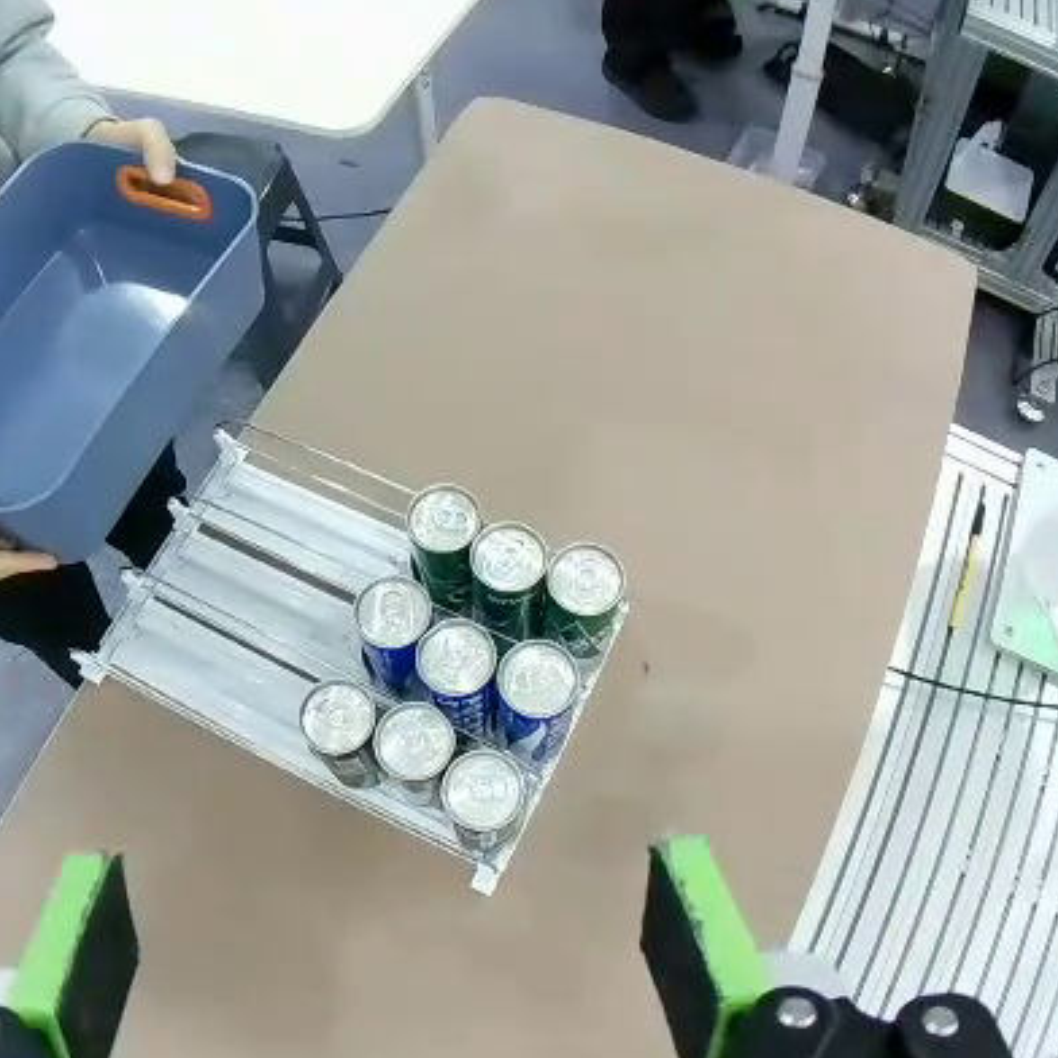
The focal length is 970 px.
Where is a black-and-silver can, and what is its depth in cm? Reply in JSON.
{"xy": [341, 708], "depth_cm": 62.6}
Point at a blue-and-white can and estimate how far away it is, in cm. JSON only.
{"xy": [538, 673], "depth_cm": 60.2}
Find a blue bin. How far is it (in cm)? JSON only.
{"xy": [58, 344], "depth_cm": 67.6}
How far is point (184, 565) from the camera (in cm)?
81.3
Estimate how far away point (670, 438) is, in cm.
82.3
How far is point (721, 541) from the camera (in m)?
0.78
